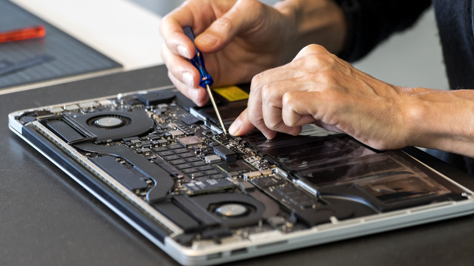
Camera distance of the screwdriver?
Around 79.5 cm.
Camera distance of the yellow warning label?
Around 83.0 cm.
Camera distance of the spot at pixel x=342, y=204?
Around 59.4 cm.
